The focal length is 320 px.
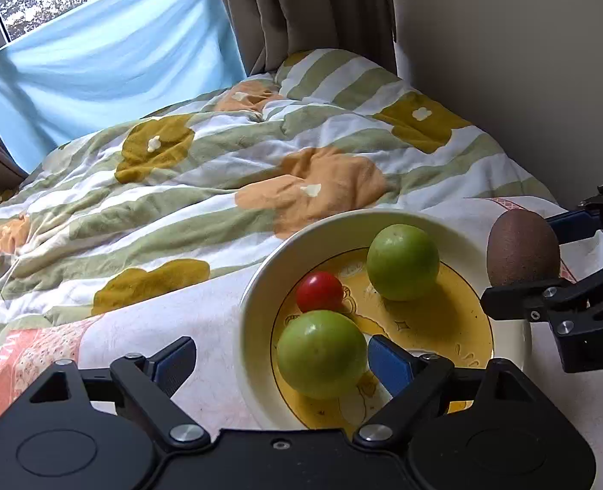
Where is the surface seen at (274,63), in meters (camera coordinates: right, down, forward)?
(-0.085, -0.647, 1.002)

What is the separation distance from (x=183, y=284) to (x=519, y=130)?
92.6 centimetres

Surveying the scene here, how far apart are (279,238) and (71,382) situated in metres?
0.464

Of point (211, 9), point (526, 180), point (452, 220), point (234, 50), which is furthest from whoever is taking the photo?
point (234, 50)

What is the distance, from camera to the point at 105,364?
0.225 m

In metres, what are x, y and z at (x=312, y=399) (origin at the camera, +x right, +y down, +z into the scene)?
(0.008, 0.098, 0.187)

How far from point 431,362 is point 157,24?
4.571ft

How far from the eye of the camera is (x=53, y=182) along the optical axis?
83.6 cm

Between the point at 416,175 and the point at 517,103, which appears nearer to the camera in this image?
the point at 416,175

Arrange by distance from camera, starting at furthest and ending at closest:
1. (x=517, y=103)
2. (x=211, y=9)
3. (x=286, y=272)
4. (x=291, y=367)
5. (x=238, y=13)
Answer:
(x=211, y=9)
(x=238, y=13)
(x=517, y=103)
(x=286, y=272)
(x=291, y=367)

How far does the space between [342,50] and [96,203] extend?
84.2 centimetres

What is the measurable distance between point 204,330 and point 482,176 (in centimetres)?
53.1

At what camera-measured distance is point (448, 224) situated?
0.760 ft

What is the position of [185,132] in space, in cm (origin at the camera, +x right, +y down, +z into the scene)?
(-28.3, -28.6, 72.8)

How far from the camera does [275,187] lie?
0.603m

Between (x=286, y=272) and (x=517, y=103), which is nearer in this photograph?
(x=286, y=272)

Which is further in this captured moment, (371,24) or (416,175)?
(371,24)

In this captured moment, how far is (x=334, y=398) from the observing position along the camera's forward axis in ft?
0.613

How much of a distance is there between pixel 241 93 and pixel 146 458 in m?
1.037

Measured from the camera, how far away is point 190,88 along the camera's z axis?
117.6cm

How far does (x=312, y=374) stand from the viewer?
164mm

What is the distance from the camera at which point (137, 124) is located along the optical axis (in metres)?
0.820

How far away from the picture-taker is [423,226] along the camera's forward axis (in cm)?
24.1
